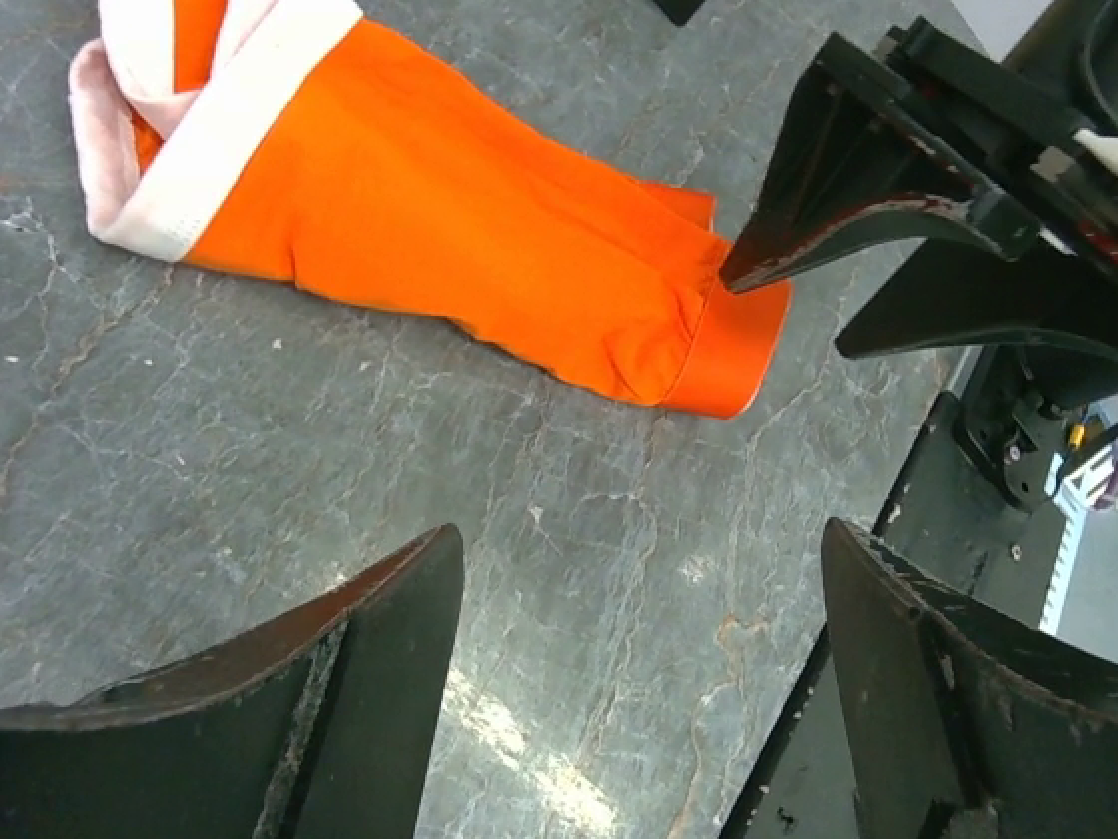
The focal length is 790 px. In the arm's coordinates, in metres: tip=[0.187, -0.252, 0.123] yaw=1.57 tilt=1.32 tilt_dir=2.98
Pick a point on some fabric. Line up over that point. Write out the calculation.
Fabric: pixel (268, 134)
Spot straight below the gripper: (446, 631)
Gap right in the picture ≈ -0.076 m
Gap up in the picture ≈ 0.124 m
Picture right, in the arm's axes = (cos(yaw), sin(yaw)) = (cos(1.57), sin(1.57)) = (0.001, 1.000)
Picture up, in the arm's axes = (-sin(yaw), cos(yaw)) = (-1.000, 0.001)
Move = gap right · picture right + gap up · picture up = -0.076 · (0.001, 1.000) + 0.124 · (-1.000, 0.001) = (-0.124, -0.076) m
Goal = tip + move = (0.187, -0.252) + (-0.124, -0.076) = (0.063, -0.328) m
Distance to move = √((-0.124)² + (-0.076)²) = 0.145 m
Lined up before moving (within 0.02 m)? 0.145 ≥ 0.02, so no
